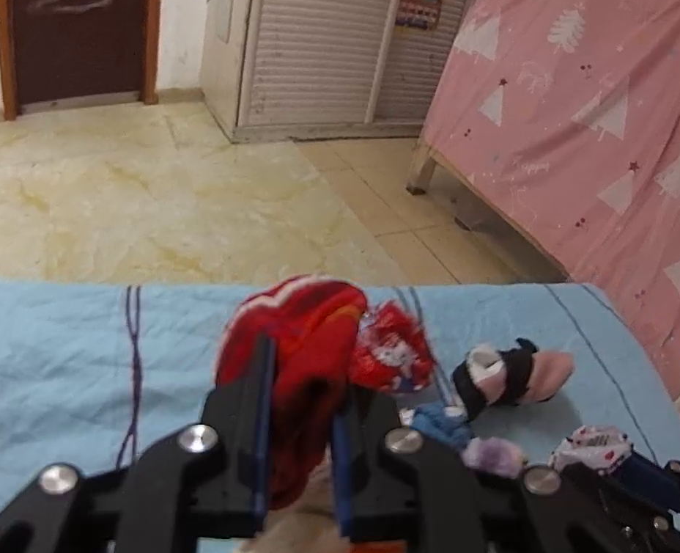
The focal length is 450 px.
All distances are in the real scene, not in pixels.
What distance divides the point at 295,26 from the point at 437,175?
0.975m

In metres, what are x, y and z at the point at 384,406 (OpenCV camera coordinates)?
(0.010, 0.028, 0.094)

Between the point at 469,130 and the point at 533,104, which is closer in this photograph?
the point at 533,104

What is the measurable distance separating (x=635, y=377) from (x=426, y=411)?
0.259 m

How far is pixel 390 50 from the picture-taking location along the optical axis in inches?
85.43

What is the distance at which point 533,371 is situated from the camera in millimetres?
277

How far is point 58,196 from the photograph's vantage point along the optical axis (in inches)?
59.60

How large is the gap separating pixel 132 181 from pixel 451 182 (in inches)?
58.15

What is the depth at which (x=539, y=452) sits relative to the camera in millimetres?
271

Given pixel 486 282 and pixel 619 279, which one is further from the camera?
pixel 486 282

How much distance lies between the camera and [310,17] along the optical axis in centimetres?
181.8

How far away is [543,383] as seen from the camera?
0.900 ft

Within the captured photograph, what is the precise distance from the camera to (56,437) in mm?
203

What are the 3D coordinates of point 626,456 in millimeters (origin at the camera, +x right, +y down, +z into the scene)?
(124, 78, 155)

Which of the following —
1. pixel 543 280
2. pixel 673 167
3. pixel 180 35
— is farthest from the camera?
pixel 180 35

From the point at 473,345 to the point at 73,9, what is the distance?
97.10 inches

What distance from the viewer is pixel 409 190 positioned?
2.083 metres
